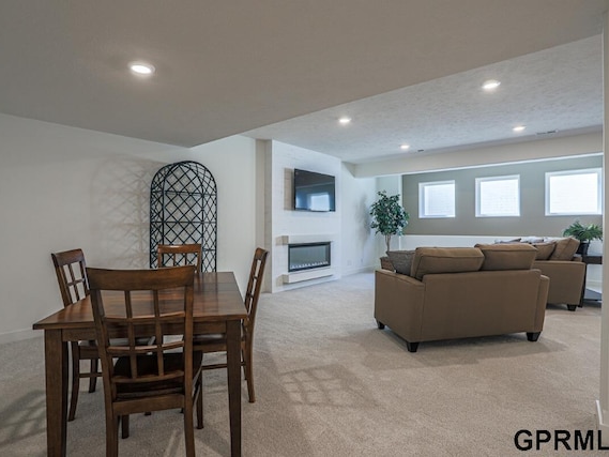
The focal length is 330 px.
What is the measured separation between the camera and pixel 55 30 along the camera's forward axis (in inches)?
67.6

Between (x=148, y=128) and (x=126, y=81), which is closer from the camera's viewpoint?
(x=126, y=81)

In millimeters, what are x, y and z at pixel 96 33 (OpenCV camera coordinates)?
(-1123, -1053, 1749)

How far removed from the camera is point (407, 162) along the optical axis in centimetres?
666

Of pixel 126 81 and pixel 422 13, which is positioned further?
pixel 126 81

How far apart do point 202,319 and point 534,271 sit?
3.05 meters

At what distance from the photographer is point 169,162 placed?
428 centimetres

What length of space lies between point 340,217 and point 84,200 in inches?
184

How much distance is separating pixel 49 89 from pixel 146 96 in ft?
2.27

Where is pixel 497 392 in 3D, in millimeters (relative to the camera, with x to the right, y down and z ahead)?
(1273, 1083, 2214)

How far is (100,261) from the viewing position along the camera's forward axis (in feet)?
12.1

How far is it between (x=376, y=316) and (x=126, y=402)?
266 cm

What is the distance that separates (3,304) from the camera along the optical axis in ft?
10.1

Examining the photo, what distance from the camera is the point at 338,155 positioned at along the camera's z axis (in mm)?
6608

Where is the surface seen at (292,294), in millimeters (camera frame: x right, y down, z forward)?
(-189, 1047, 5192)

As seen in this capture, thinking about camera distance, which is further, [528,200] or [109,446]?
[528,200]

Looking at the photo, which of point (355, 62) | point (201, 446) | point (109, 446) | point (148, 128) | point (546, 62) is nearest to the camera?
point (109, 446)

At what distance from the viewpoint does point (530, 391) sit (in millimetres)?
2237

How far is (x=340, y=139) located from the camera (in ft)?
17.7

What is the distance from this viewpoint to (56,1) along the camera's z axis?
1.49 metres

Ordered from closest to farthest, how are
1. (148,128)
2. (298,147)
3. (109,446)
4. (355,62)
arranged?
(109,446), (355,62), (148,128), (298,147)

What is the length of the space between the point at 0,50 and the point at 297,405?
2781 mm

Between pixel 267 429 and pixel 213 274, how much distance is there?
125 centimetres
